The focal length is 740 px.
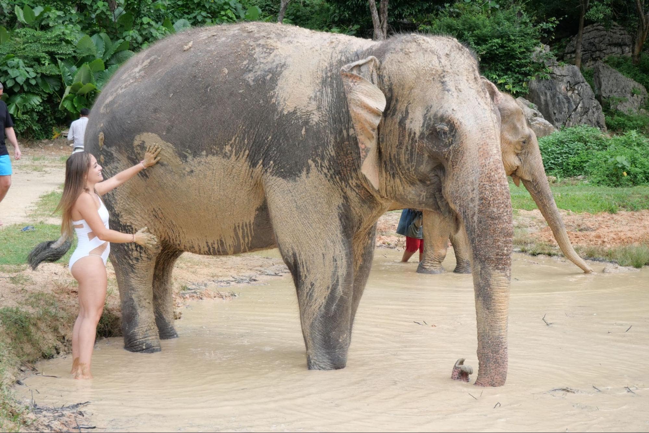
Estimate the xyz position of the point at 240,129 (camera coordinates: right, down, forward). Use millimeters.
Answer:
(-576, -598, 5055)

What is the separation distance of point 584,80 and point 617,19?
17.4ft

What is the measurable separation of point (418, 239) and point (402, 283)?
139 cm

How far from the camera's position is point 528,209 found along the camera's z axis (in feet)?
44.2

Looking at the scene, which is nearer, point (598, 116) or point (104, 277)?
point (104, 277)

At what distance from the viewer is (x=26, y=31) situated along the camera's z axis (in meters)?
20.1

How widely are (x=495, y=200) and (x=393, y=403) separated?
1369mm

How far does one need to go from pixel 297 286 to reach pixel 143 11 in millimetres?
19185

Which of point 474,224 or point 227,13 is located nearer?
point 474,224

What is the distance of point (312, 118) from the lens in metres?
4.86

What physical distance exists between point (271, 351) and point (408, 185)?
1974 mm

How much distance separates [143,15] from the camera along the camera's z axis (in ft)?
73.0

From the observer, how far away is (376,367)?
539 cm

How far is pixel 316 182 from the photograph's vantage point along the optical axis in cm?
487

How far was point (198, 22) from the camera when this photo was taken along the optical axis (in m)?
22.7

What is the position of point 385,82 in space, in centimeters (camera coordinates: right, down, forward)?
(39, -86, 473)

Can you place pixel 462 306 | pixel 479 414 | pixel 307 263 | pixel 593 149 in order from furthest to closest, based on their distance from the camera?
1. pixel 593 149
2. pixel 462 306
3. pixel 307 263
4. pixel 479 414

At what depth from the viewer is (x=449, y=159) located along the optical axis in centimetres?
446

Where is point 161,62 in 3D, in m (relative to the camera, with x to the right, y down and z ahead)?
(-1.22, -1.15, 5.53)

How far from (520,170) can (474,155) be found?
5.26 metres

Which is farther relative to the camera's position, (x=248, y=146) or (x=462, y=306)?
(x=462, y=306)

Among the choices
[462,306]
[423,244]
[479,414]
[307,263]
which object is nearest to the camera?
[479,414]

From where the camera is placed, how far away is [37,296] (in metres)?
6.21
